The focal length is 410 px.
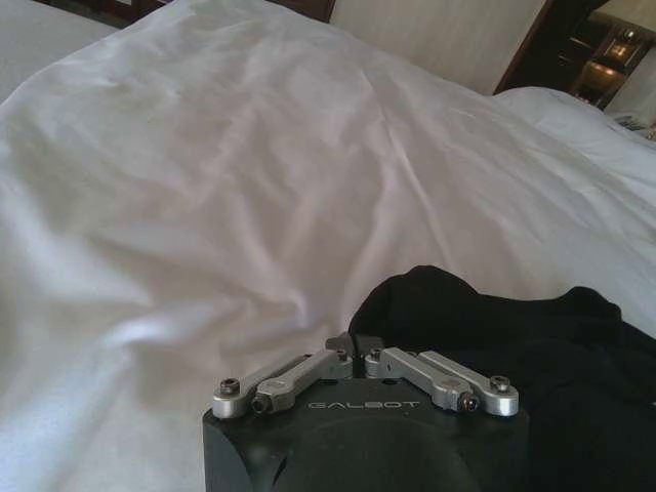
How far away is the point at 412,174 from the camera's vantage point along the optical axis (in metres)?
0.47

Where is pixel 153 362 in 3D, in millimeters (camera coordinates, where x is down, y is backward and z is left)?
(50, -181, 80)

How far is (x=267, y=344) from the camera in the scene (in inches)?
8.46

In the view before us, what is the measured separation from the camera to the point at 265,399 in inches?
4.96

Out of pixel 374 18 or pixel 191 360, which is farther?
pixel 374 18

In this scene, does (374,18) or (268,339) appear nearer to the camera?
(268,339)

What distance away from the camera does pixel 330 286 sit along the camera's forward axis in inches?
10.68

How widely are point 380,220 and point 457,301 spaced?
0.405 ft

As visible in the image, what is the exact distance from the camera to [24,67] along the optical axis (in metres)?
0.75

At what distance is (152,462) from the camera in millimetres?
150

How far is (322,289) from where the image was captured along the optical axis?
0.27m

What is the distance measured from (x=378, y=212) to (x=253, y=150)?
13.2cm

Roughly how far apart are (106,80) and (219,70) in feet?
0.58

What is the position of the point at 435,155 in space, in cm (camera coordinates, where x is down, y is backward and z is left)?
(-13.6, -56.6, -14.7)

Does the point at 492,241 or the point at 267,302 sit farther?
the point at 492,241

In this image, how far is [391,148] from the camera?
0.52 metres

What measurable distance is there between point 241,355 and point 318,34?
100.3cm

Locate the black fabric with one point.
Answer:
(513,350)
